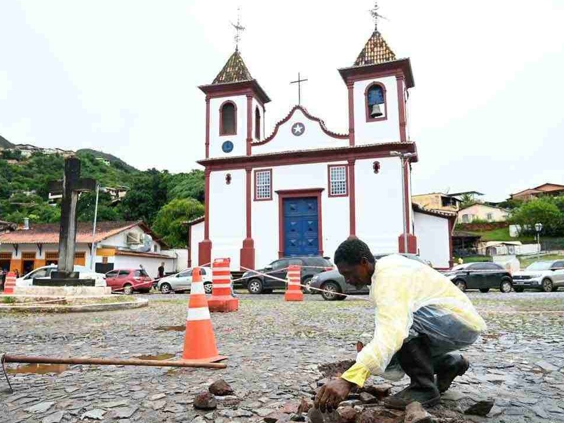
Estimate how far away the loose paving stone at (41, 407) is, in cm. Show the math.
Edge pixels: (24, 410), (53, 404)
True span ≈ 19.1 cm
Apparent span = sqrt((53 - 24)^2 + (410 - 404)^2) = 30 px
Focal length ≈ 460 px
Depth = focal length * true span / apparent span = 460 * 19.1 / 30 = 292.9 cm
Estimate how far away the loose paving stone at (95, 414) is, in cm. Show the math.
Edge pixels: (80, 417), (106, 412)
True span ≈ 16.2 cm
Apparent span = sqrt((106 - 80)^2 + (417 - 412)^2) = 26 px
Depth = focal length * true span / apparent span = 460 * 16.2 / 26 = 286.6 cm
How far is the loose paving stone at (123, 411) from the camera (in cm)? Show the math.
Edge pixels: (111, 415), (138, 409)
True span ≈ 16.6 cm
Apparent span = sqrt((138 - 111)^2 + (415 - 409)^2) = 28 px
Depth = focal length * true span / apparent span = 460 * 16.6 / 28 = 272.7 cm
